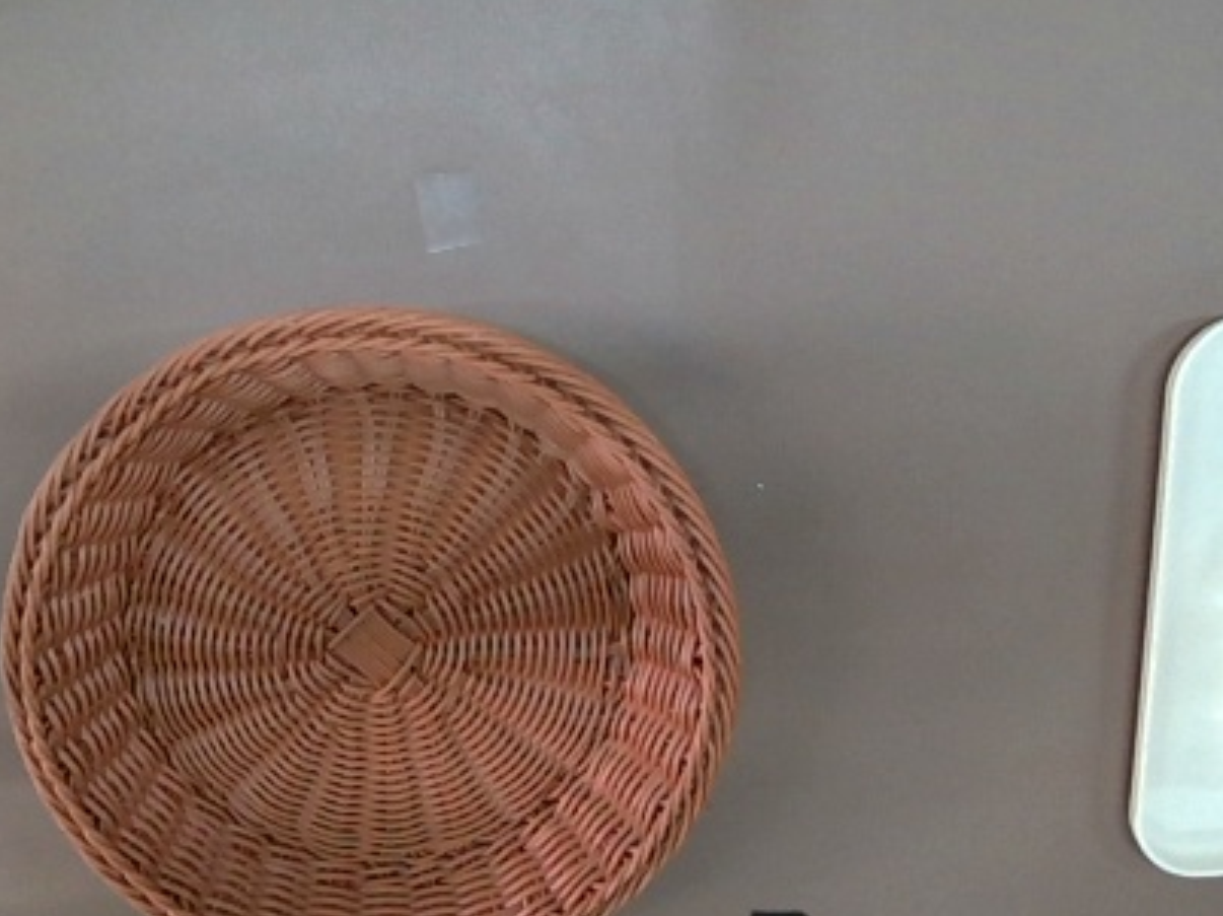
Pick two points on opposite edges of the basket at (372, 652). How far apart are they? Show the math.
Physical size ≈ 29.5 cm
Opposite edges: (1, 648), (737, 648)
Apparent size = 737 − 1 = 736 px
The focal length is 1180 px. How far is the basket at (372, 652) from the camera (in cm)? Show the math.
Depth = focal length × physical size / apparent size = 1180 × 29.5 / 736 = 47.3 cm
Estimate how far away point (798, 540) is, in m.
0.53
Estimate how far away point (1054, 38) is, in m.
0.48
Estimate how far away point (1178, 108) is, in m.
0.48
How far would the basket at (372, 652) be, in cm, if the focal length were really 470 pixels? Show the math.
Depth = focal length × physical size / apparent size = 470 × 29.5 / 736 = 18.8 cm
